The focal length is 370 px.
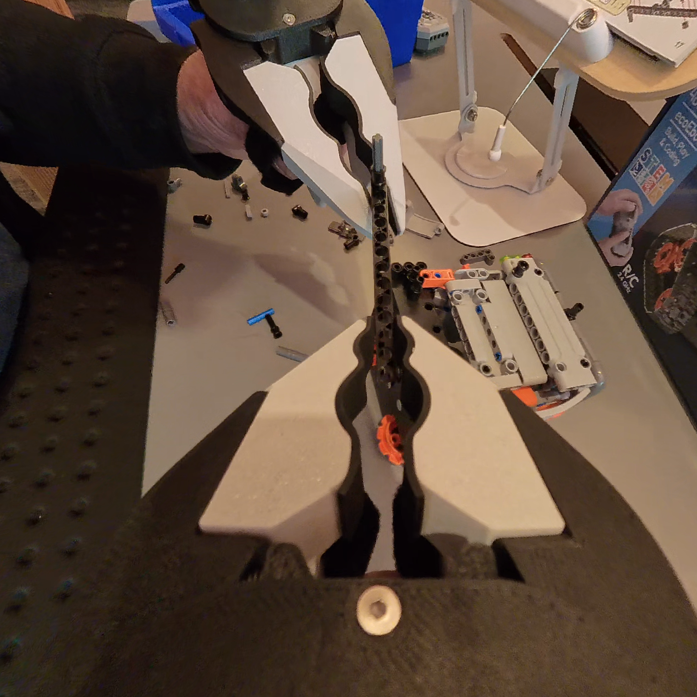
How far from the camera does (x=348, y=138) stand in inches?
8.60

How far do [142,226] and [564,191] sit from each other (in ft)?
1.450

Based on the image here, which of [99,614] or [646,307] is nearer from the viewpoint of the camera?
[99,614]

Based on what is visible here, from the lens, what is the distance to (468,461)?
0.073m

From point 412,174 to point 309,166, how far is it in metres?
0.276

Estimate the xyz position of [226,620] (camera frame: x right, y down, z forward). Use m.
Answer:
(-0.016, 0.035, 0.049)

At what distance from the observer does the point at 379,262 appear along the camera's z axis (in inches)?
6.42

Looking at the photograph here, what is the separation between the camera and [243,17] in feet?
0.611

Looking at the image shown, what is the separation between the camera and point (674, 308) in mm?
277

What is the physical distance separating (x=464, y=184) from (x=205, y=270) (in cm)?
29.1

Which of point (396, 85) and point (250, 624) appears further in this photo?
point (396, 85)

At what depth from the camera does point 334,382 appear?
9.7 cm

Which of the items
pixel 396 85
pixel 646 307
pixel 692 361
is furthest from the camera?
pixel 396 85

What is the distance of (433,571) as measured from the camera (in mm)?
227

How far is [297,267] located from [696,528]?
373mm

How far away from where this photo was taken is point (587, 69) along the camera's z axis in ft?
0.777

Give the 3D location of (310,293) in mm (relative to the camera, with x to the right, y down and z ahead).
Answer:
(-32, -51, 343)
